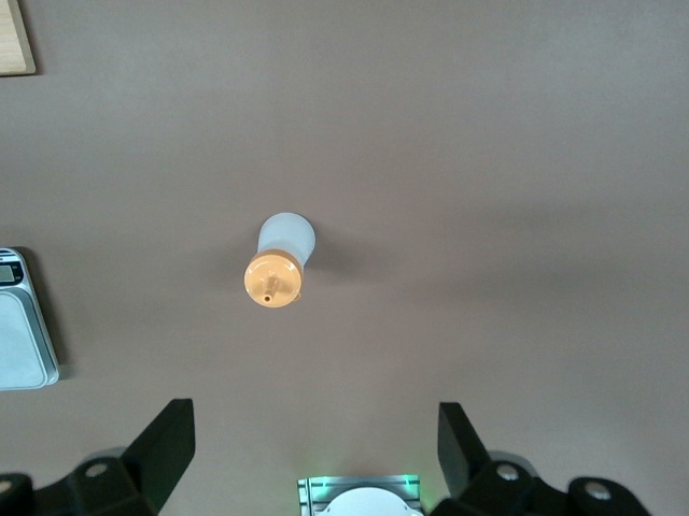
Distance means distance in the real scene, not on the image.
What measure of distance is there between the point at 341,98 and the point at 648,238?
16.97 inches

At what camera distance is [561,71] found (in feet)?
1.554

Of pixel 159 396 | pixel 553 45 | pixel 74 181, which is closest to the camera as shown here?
pixel 553 45

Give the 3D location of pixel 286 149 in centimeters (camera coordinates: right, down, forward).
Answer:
(-7.3, -13.3, 50.3)

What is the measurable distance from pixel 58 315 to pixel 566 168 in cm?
70.2

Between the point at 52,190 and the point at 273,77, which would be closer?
the point at 273,77

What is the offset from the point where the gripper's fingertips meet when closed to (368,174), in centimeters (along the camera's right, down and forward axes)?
(3.7, -16.4, 34.8)

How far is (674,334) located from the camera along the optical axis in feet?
1.895

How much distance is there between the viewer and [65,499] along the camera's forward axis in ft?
0.319

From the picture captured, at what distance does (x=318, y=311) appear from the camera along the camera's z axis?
571 mm

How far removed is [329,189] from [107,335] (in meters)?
0.379

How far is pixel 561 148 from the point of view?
501 mm

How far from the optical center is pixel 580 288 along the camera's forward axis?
55.7cm

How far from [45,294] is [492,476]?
0.645 meters

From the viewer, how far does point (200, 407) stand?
62.2 centimetres

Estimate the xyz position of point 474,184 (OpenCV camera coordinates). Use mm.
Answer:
(157, -94, 515)

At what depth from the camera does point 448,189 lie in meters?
0.517

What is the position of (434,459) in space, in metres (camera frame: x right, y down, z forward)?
(0.137, 0.314, 0.650)

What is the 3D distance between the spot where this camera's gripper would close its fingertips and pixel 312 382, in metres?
0.460

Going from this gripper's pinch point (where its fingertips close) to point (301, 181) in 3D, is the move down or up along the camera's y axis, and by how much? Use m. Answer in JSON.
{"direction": "up", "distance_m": 0.157}

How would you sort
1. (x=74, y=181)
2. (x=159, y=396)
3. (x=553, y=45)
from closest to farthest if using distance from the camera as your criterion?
1. (x=553, y=45)
2. (x=74, y=181)
3. (x=159, y=396)

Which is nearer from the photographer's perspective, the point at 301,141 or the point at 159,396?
the point at 301,141

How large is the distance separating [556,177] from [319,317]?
353 millimetres

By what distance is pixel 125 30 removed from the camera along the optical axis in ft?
1.523

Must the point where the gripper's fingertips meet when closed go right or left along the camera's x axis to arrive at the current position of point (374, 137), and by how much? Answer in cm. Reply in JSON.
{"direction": "right", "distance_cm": 4.3}

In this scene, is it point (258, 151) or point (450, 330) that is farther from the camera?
point (450, 330)

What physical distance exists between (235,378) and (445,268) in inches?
13.34
